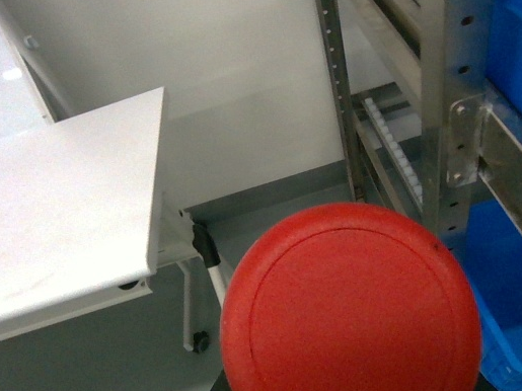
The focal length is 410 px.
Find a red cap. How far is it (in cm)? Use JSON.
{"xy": [352, 338], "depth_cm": 6.0}
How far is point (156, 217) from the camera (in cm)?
57.2
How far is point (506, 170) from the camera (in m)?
0.446
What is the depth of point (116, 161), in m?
0.675
